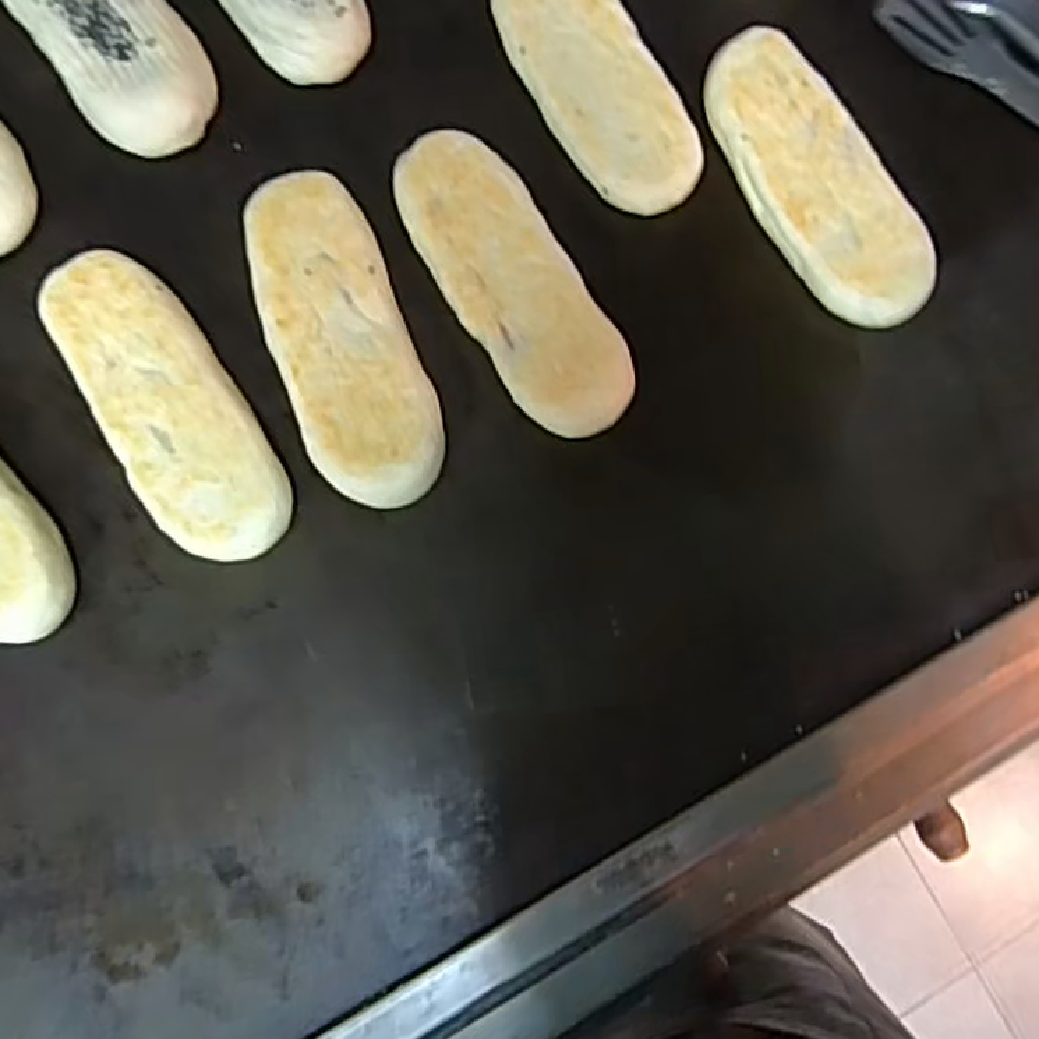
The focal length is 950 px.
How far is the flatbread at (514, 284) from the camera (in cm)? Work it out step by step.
Endpoints: (417, 139), (606, 430)
Physical size ≈ 16.7 cm
Size in the image = √((606 − 417)² + (430 − 139)²) = 347 px
Depth = focal length × physical size ÷ size in the image = 950 × 16.7 ÷ 347 = 45.7 cm
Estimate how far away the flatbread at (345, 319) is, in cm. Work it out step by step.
Endpoints: (281, 175), (405, 508)
Physical size ≈ 16.6 cm
Size in the image = √((405 − 281)² + (508 − 175)²) = 355 px
Depth = focal length × physical size ÷ size in the image = 950 × 16.6 ÷ 355 = 44.4 cm
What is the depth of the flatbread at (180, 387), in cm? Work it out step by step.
Endpoints: (82, 252), (252, 560)
Physical size ≈ 16.1 cm
Size in the image = √((252 − 82)² + (560 − 252)²) = 352 px
Depth = focal length × physical size ÷ size in the image = 950 × 16.1 ÷ 352 = 43.5 cm
